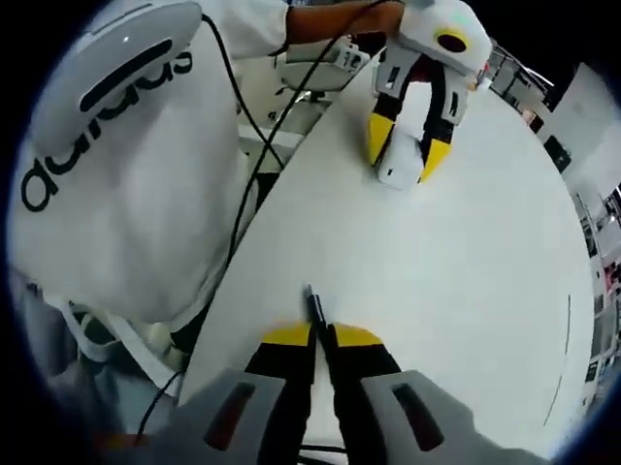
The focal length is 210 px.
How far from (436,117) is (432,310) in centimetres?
17.3

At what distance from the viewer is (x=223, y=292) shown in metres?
0.126

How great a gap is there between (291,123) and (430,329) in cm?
142.2

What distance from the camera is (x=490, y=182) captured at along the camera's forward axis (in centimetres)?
22.6

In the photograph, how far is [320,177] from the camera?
7.01 inches

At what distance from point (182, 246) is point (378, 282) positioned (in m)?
0.236

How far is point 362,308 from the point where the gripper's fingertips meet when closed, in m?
0.018

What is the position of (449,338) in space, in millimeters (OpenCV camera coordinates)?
(104, 84, 127)

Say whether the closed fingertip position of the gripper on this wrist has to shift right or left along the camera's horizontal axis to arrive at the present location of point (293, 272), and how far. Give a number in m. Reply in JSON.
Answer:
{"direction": "left", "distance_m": 0.031}

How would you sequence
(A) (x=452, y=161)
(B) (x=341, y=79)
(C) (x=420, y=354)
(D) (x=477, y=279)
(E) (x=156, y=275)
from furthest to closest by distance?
(B) (x=341, y=79) → (A) (x=452, y=161) → (E) (x=156, y=275) → (D) (x=477, y=279) → (C) (x=420, y=354)

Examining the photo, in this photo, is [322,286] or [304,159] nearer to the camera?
[322,286]

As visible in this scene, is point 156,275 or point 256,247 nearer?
point 256,247

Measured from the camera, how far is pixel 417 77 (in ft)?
0.500

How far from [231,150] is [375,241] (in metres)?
0.243

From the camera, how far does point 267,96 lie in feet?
3.815

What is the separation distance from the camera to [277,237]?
0.487ft

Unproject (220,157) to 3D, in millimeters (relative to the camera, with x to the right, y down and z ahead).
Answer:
(-139, -107, 241)

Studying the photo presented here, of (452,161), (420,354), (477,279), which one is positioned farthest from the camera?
(452,161)

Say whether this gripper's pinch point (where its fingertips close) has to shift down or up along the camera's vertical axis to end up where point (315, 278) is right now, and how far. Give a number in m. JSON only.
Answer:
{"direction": "up", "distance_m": 0.026}

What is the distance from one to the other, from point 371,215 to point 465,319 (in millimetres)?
127

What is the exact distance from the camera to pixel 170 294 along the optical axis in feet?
0.730

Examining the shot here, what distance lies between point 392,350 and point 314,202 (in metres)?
0.129

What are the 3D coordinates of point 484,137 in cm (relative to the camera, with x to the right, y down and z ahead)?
(35.9, -21.8, 30.5)

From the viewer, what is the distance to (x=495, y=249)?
0.565 feet

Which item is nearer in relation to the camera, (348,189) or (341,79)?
(348,189)

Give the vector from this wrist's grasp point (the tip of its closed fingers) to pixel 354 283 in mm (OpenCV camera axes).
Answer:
(12, -21, 13)

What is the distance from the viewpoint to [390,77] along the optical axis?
13.5 centimetres
